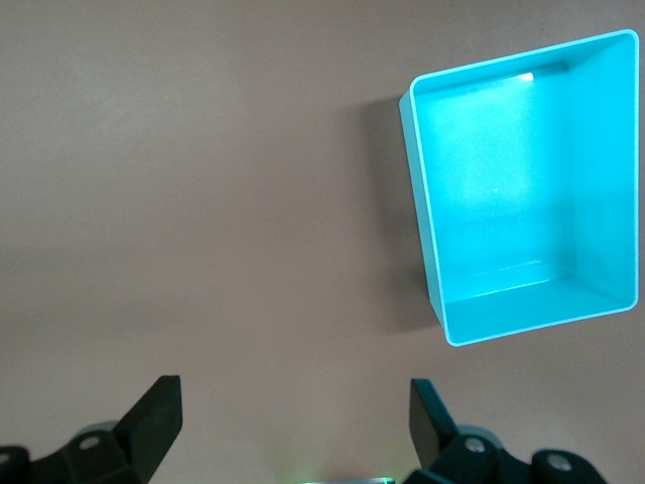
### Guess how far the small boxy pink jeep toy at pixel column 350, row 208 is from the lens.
I can't find the small boxy pink jeep toy in this picture.

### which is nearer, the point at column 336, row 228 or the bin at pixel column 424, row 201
The bin at pixel column 424, row 201

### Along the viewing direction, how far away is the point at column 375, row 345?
59cm

